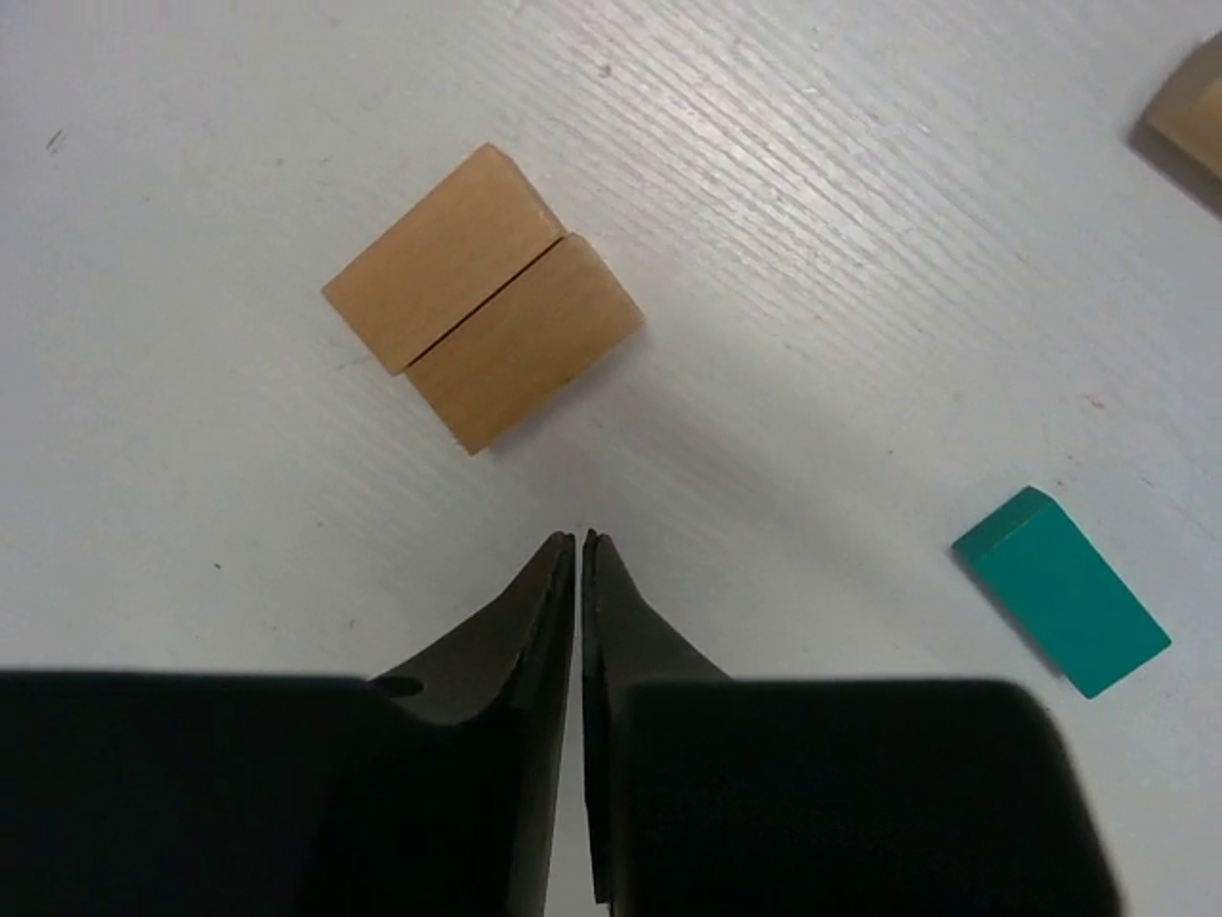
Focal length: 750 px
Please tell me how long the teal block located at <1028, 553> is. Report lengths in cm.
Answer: about 5.2 cm
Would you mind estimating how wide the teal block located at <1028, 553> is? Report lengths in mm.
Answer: about 24 mm
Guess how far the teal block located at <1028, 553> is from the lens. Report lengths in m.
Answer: about 0.179 m
